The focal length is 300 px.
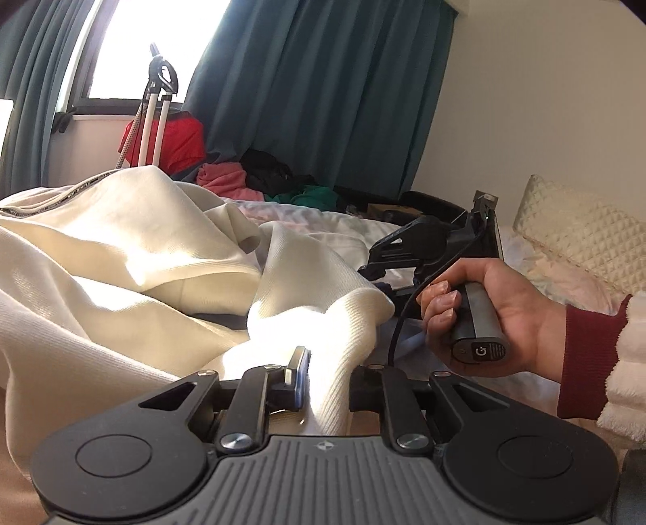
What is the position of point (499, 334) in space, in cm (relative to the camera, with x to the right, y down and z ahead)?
(13.4, 4.0, 20.4)

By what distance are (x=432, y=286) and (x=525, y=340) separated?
10.1cm

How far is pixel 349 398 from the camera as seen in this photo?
3.81 inches

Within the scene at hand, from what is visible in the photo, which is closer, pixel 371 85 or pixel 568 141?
pixel 568 141

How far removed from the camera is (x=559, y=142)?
114.9 centimetres

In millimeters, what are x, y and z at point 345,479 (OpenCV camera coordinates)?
(3, 38, 49)

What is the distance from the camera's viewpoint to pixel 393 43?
1.58 metres

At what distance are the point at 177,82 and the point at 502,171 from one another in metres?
1.81

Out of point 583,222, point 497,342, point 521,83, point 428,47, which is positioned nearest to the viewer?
point 497,342

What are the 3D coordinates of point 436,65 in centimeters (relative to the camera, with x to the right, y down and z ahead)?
(84.1, -166.7, 175.8)

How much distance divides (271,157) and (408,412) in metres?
1.67

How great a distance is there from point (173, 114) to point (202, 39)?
64.2 cm

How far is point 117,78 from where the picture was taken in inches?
43.65

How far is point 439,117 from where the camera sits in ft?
6.17

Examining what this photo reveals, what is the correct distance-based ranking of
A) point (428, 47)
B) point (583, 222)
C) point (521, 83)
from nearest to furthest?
point (583, 222) < point (521, 83) < point (428, 47)

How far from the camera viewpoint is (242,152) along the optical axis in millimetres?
1532

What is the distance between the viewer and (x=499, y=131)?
1484 mm

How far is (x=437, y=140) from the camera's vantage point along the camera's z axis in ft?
6.34

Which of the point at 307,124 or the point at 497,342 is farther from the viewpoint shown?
the point at 307,124

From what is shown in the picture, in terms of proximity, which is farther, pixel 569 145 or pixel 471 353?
pixel 569 145

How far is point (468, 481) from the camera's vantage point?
4.5cm

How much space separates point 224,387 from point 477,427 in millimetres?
76

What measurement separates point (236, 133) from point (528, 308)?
5.408 feet
